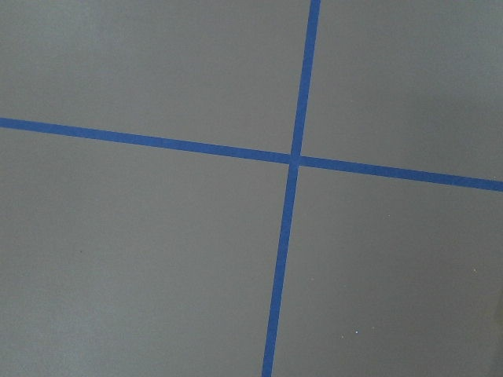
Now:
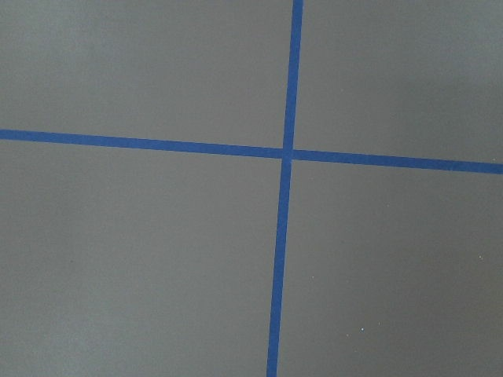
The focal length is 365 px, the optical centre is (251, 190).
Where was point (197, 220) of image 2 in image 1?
[204, 218]
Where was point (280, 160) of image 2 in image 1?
[287, 165]
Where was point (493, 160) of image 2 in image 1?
[494, 177]
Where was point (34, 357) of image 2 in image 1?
[39, 341]
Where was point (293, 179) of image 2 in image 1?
[299, 184]
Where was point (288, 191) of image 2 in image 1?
[293, 195]
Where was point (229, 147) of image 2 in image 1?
[238, 150]
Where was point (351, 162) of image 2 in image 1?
[356, 172]
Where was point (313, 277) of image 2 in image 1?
[313, 280]
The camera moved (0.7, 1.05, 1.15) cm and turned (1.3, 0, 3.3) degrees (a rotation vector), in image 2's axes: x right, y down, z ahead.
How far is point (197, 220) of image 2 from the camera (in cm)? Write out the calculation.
Match in image 1: (204, 218)
Lens distortion: small
Without the rotation = (204, 218) rotated by (-1.3, 0, -3.3) degrees = (206, 229)
Shift in x = 206 - 197 = 9 px, too small to triangulate
Depth by eye ~ 36.2 cm
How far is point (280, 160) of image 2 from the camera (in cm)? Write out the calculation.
Match in image 1: (287, 165)
Lens distortion: small
Without the rotation = (287, 165) rotated by (-1.3, 0, -3.3) degrees = (286, 171)
Shift in y = 171 - 160 = 11 px
Pixels from centre = 171 - 190 = -19 px
Depth = (focal length * move down - pixels from centre * move ahead) / shift = (365 * 1.05 - (-19) * 1.15) / 11 = (383.25 - (-21.85)) / 11 = 405.1 / 11 = 36.8 cm
